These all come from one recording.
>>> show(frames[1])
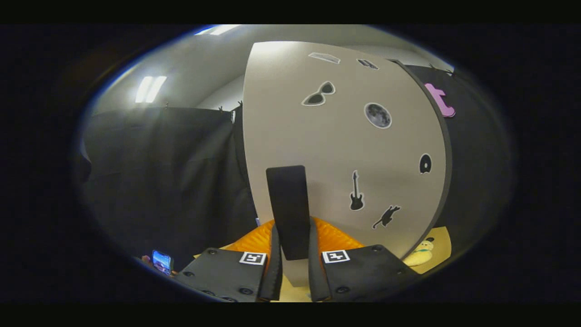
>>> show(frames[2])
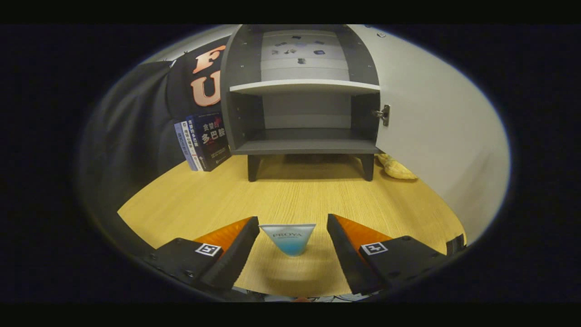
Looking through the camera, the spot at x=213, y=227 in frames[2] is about 27.1cm away.
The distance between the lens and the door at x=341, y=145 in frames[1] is 16.6cm.
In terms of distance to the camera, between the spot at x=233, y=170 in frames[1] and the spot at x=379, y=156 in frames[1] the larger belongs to the spot at x=233, y=170 in frames[1].
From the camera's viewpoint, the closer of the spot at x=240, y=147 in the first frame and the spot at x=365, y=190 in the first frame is the spot at x=365, y=190 in the first frame.
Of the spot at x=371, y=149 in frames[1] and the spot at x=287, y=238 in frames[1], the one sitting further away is the spot at x=371, y=149 in frames[1].
